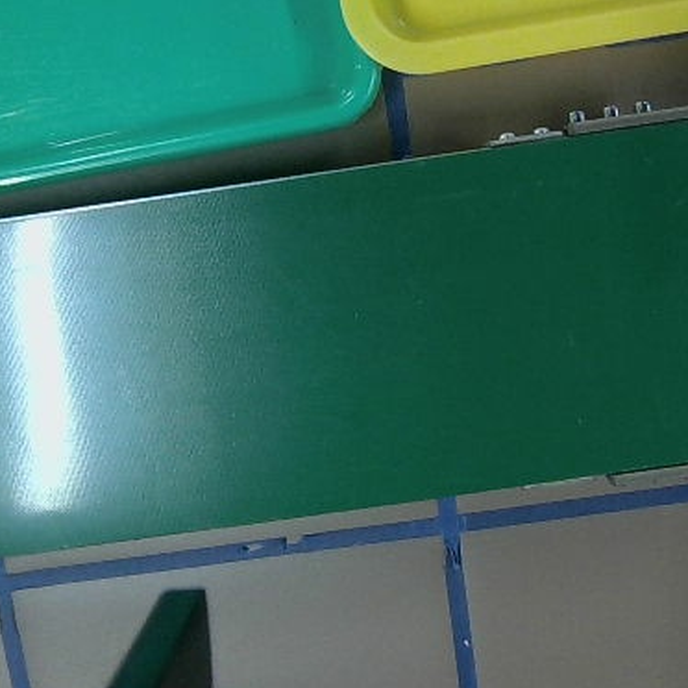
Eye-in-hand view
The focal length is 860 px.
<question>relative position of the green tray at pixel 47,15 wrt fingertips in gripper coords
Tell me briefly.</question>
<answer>It's 18.6cm left, 16.4cm up and 28.0cm forward.</answer>
